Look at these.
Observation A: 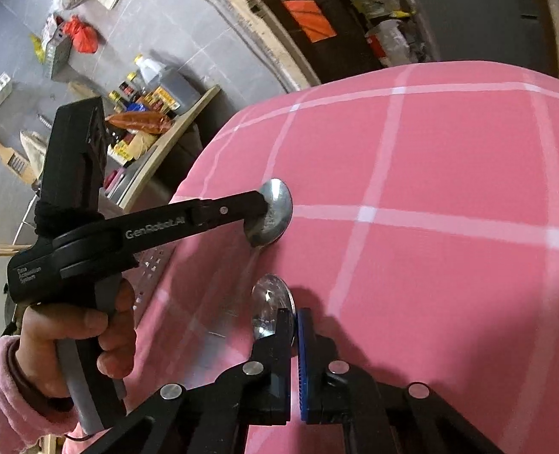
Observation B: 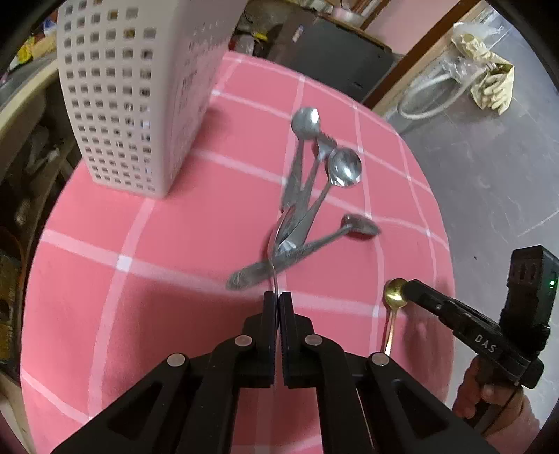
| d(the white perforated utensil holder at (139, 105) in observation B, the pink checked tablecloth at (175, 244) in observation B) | 8.9cm |
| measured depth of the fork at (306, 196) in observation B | 18.9cm |
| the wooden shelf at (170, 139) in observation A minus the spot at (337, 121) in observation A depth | 41.1cm |
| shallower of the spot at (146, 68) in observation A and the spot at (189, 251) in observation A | The spot at (189, 251) in observation A |
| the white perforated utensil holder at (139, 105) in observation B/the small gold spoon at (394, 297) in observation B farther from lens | The small gold spoon |
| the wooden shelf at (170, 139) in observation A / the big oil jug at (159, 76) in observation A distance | 22.3cm |
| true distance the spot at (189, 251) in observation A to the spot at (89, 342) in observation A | 13.8cm |
